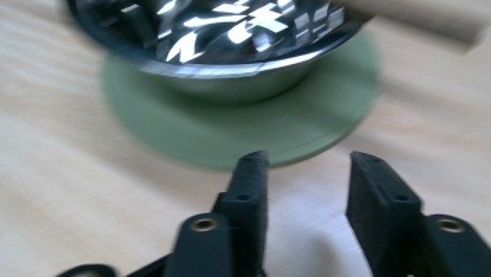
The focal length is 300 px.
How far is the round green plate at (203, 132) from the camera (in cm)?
15.7
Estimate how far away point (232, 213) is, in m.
0.070
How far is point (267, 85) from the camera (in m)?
0.138
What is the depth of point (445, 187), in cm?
14.2
